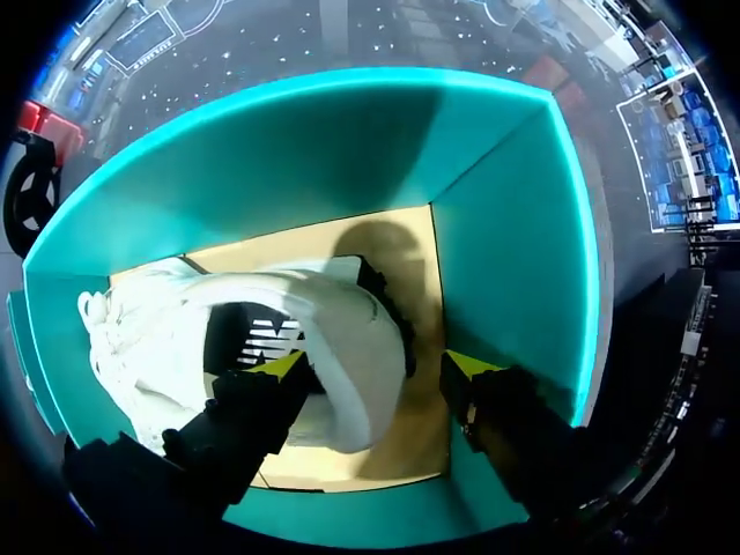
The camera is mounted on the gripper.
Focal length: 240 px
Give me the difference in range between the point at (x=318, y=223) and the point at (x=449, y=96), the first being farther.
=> 12.3 centimetres.
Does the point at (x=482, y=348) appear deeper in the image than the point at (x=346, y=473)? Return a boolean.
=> False
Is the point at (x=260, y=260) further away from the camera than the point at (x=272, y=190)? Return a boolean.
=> True
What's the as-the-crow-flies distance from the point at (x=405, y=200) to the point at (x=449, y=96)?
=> 10.5 centimetres.
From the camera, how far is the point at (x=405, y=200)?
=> 15.7 centimetres.
